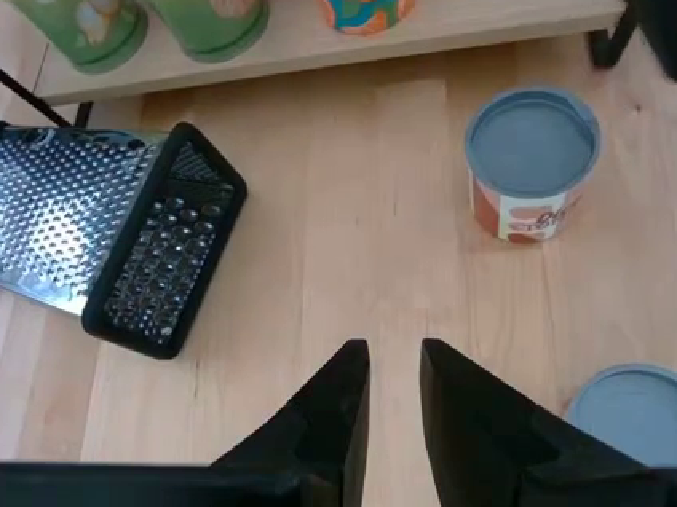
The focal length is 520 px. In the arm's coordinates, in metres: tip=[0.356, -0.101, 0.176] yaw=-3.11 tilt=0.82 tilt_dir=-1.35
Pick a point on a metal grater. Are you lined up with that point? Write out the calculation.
Metal grater: pixel (27, 236)
Going straight down, the gripper lands at: (435, 454)
Offset right in the picture ≈ -0.224 m
Offset up in the picture ≈ 0.119 m
Picture right, in the arm's axes = (cos(yaw), sin(yaw)) = (cos(-3.11), sin(-3.11)) = (-1.000, -0.032)
Picture up, in the arm's axes = (-sin(yaw), cos(yaw)) = (0.032, -1.000)
Move = offset right · picture right + offset up · picture up = -0.224 · (-1.000, -0.032) + 0.119 · (0.032, -1.000) = (0.228, -0.112) m
New position = tip + move = (0.356, -0.101) + (0.228, -0.112) = (0.584, -0.213) m
Distance to move = √(0.228² + (-0.112)²) = 0.254 m
Lined up (within 0.02 m)? 0.254 ≥ 0.02, so no
